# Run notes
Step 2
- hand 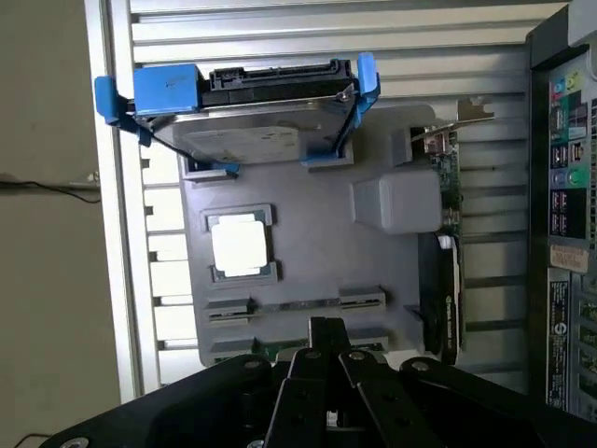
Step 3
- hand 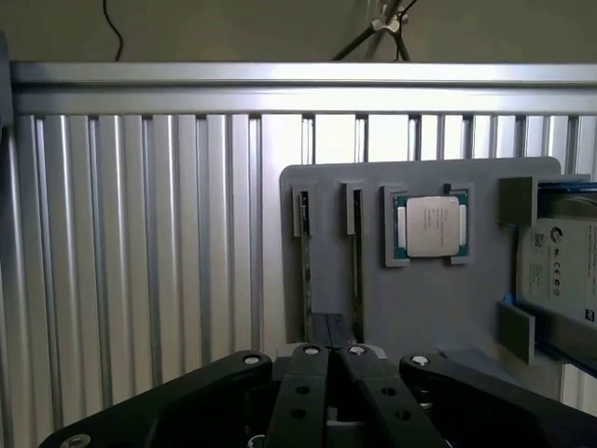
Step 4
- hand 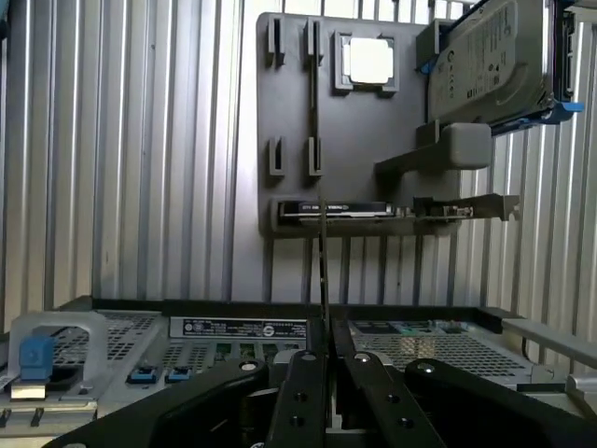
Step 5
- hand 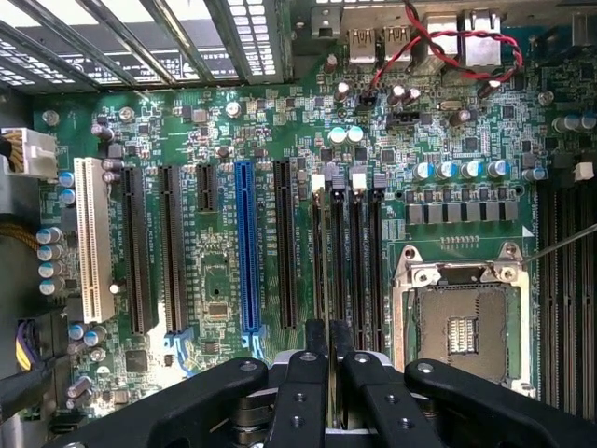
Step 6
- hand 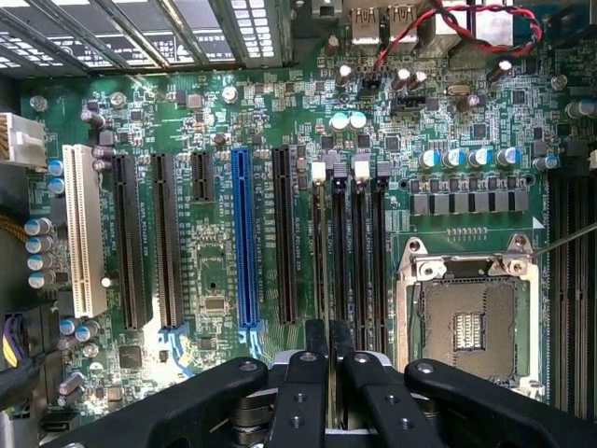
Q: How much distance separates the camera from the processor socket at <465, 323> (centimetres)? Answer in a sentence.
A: The processor socket at <465, 323> sits 19.6 cm from the camera.
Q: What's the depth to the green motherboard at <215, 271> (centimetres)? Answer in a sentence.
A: The green motherboard at <215, 271> is at a depth of 19.8 cm.
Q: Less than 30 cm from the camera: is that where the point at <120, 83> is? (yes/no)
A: Yes.
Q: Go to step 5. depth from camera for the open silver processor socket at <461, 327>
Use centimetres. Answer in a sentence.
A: The z-distance from the camera to the open silver processor socket at <461, 327> is 20.4 cm.
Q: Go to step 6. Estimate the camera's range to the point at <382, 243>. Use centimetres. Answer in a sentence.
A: The camera depth at the point at <382, 243> is 19.2 cm.
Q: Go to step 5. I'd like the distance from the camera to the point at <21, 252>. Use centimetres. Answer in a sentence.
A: The point at <21, 252> is at a depth of 19.7 cm.
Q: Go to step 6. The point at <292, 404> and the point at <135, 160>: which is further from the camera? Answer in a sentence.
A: Comparing how far the point at <292, 404> and the point at <135, 160> are from the camera, the farther is the point at <135, 160>.
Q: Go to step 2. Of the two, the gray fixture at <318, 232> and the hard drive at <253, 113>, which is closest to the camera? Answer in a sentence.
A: Of the gray fixture at <318, 232> and the hard drive at <253, 113>, the shallower in depth is the hard drive.
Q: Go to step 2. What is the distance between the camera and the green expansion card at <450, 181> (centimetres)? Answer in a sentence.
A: Judging by eye, the green expansion card at <450, 181> is 23.7 cm from the camera.
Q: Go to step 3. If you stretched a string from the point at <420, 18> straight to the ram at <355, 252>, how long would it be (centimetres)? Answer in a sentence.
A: The distance from the point at <420, 18> to the ram at <355, 252> is 109.2 cm.
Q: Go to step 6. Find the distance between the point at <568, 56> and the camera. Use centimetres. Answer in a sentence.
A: The range from the camera to the point at <568, 56> is 19.0 cm.
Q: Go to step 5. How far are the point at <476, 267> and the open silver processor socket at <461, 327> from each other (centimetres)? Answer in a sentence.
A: The 3D distance between the point at <476, 267> and the open silver processor socket at <461, 327> comes to 3.4 cm.
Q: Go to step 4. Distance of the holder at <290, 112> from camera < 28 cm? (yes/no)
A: No.
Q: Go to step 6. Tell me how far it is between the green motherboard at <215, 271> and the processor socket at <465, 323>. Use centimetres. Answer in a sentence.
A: The processor socket at <465, 323> lies at a distance from the green motherboard at <215, 271> of about 13.8 cm.
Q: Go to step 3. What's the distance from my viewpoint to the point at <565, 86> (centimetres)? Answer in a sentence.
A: The estimated depth of the point at <565, 86> from the camera is 27.3 cm.
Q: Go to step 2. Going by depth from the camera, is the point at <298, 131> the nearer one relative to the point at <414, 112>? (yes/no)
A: Yes.
